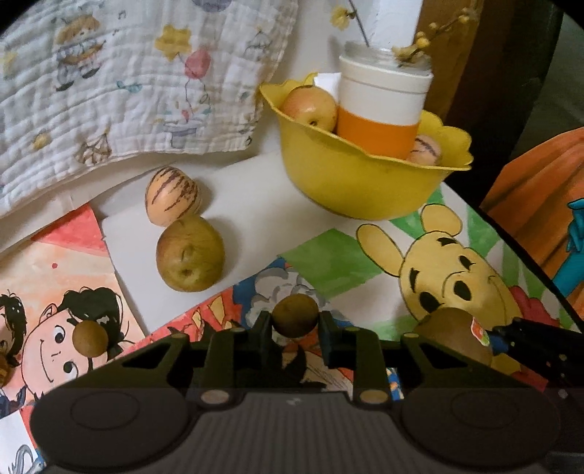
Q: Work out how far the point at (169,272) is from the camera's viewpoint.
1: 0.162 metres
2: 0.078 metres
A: 1
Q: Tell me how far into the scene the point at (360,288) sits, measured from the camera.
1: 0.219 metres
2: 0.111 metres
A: 1
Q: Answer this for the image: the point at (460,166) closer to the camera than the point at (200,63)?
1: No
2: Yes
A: 1
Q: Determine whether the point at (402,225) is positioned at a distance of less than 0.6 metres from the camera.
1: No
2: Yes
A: 2
